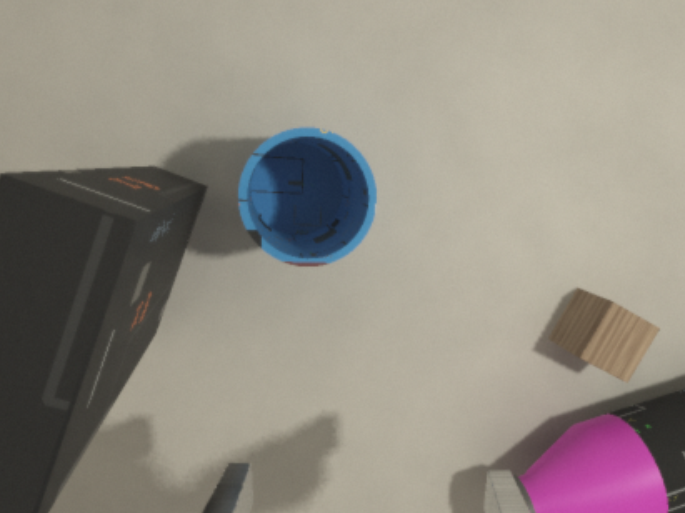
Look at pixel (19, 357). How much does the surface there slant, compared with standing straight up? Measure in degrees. 90°
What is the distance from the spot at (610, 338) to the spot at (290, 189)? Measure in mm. 164 mm
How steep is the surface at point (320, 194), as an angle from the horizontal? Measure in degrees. 0°
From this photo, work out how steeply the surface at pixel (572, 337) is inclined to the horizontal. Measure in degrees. 90°
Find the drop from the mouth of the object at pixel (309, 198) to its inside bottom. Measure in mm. 60 mm
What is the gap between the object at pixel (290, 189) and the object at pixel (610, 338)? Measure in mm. 127 mm
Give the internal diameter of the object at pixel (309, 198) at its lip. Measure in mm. 40 mm
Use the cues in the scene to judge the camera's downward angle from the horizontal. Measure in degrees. 77°
